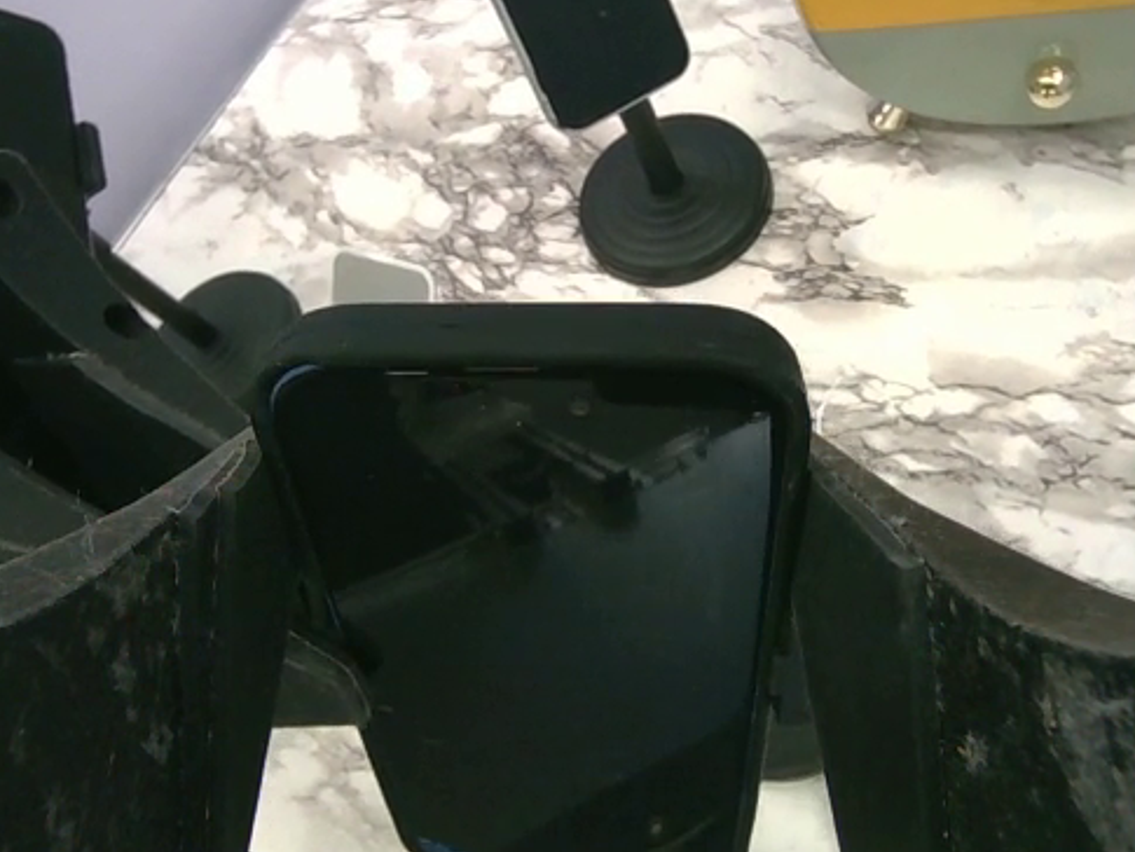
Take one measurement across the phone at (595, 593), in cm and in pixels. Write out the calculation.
Physical size ~ 7.1 cm
Edge pixels: (312, 593), (787, 593)
Apparent size = 787 - 312 = 475 px
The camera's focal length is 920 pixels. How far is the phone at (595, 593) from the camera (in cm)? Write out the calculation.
Distance from the camera = focal length * physical size / apparent size = 920 * 7.1 / 475 = 13.8 cm
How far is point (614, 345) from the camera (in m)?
0.113
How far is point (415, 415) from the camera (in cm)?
11.8
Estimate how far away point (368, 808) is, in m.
0.427
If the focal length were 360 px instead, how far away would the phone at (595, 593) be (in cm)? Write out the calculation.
Distance from the camera = focal length * physical size / apparent size = 360 * 7.1 / 475 = 5.4 cm
